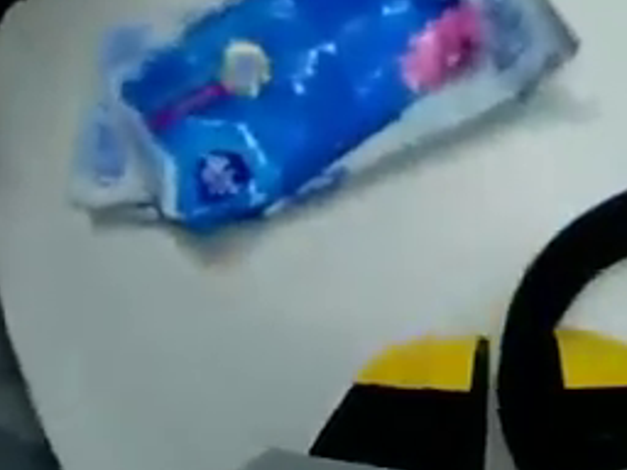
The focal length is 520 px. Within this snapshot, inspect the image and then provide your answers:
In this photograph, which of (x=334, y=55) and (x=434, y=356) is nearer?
(x=434, y=356)

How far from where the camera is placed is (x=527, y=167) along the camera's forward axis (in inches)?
5.84

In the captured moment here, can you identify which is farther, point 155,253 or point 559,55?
point 155,253

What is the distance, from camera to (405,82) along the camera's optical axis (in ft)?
0.543

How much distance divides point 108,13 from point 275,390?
0.274m

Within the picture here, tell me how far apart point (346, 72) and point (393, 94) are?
0.020 m

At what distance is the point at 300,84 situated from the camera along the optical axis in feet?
0.591

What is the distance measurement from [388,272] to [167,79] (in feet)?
0.329

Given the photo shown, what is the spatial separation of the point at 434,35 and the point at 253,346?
122 millimetres

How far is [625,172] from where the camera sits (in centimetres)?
13.3

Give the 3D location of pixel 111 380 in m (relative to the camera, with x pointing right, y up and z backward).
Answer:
(-0.085, -0.061, -0.194)

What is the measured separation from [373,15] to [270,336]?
0.117m

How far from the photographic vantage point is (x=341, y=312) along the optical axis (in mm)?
160

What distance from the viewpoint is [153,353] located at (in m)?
0.189

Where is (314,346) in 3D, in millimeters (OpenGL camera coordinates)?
(-1, -35, -161)

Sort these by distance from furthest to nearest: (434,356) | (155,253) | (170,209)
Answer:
(155,253), (170,209), (434,356)

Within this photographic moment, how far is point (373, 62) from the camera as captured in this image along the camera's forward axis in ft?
0.564

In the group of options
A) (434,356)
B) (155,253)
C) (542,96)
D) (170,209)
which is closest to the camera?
(434,356)

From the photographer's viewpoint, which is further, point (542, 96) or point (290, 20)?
point (290, 20)

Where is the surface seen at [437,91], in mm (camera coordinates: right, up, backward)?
(39, 46, -160)

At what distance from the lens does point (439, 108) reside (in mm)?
158

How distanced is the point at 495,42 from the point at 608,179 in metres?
0.057

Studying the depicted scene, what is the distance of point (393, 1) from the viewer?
0.172 metres
